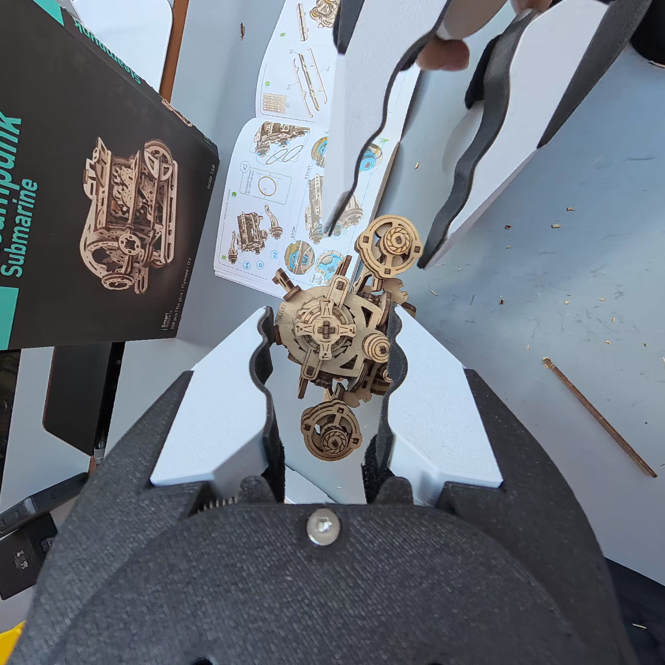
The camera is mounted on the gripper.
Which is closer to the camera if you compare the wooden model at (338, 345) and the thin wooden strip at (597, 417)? the wooden model
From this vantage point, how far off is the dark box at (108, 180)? 194 mm
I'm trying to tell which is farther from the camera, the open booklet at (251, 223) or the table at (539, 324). the open booklet
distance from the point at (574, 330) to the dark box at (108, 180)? 344 mm
